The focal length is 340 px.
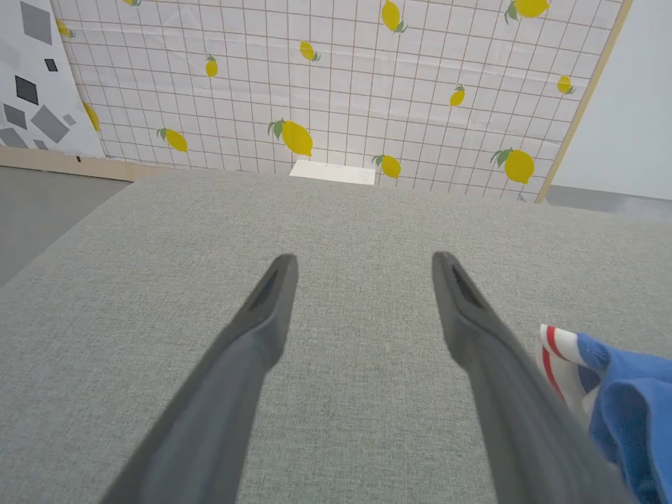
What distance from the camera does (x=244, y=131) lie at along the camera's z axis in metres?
0.912

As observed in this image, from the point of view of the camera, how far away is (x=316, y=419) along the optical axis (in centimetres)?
19.7

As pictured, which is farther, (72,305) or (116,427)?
(72,305)

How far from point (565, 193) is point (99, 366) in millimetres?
1287

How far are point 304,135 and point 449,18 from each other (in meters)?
0.428

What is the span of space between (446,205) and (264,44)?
2.084 ft

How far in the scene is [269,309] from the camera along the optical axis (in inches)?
3.39

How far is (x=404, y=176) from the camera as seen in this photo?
0.934m

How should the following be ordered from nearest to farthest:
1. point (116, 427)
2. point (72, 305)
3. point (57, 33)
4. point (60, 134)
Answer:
point (116, 427)
point (72, 305)
point (57, 33)
point (60, 134)

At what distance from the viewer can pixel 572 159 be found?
101.0 centimetres

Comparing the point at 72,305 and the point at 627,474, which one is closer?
the point at 627,474

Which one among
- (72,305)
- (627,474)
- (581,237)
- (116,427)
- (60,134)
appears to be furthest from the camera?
(60,134)

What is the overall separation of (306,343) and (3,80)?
4.073 ft

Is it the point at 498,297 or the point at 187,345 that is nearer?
the point at 187,345

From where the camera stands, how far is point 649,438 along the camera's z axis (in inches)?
5.58

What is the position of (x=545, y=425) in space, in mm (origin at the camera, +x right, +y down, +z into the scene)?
(35, 29, 56)

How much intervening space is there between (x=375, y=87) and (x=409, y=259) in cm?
63.6

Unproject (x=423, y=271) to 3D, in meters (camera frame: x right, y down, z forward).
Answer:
(0.076, 0.016, 0.293)

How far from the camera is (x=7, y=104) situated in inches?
37.75

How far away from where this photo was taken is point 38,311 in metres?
0.256

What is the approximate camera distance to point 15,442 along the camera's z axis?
7.25 inches

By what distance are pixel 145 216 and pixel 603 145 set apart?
1.217 meters

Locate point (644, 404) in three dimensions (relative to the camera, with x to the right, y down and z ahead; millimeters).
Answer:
(149, 75, 154)
